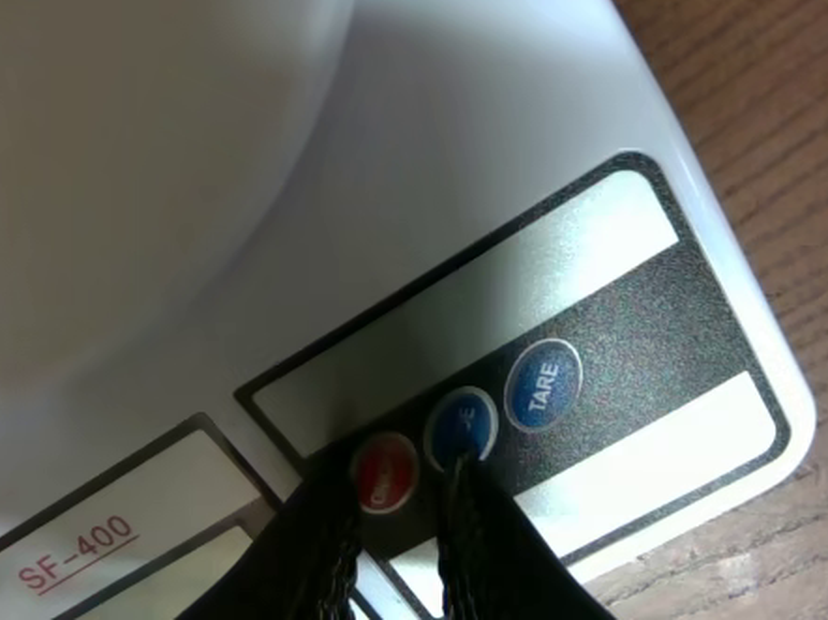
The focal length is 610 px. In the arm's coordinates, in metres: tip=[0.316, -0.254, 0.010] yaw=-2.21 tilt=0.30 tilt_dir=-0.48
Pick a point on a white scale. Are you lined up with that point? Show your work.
White scale: pixel (606, 283)
Spot straight below the gripper: (397, 496)
Offset right in the image ≈ 0.030 m
Offset up in the image ≈ 0.035 m
Image right, in the arm's axes = (cos(yaw), sin(yaw)) = (cos(-2.21), sin(-2.21)) = (-0.597, -0.803)
Image up, in the arm's axes = (-sin(yaw), cos(yaw)) = (0.803, -0.597)
Move = offset right × image right + offset up × image up = 0.030 × (-0.597, -0.803) + 0.035 × (0.803, -0.597) = (0.010, -0.045) m
Goal = tip + move = (0.316, -0.254) + (0.010, -0.045) = (0.326, -0.299) m
Length of the move = √(0.010² + (-0.045)²) = 0.046 m
Lined up (within 0.02 m)? 0.046 ≥ 0.02, so no
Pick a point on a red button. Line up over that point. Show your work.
Red button: pixel (384, 476)
Spot straight below the gripper: (397, 496)
Offset right in the image ≈ -0.002 m
Offset up in the image ≈ 0.004 m
Image right, in the arm's axes = (cos(yaw), sin(yaw)) = (cos(-2.21), sin(-2.21)) = (-0.597, -0.803)
Image up, in the arm's axes = (-sin(yaw), cos(yaw)) = (0.803, -0.597)
Move = offset right × image right + offset up × image up = -0.002 × (-0.597, -0.803) + 0.004 × (0.803, -0.597) = (0.004, -0.001) m
Goal = tip + move = (0.316, -0.254) + (0.004, -0.001) = (0.320, -0.255) m
Length of the move = √(0.004² + (-0.001)²) = 0.004 m
Already lined up (within 0.02 m)? 0.004 < 0.02, so yes
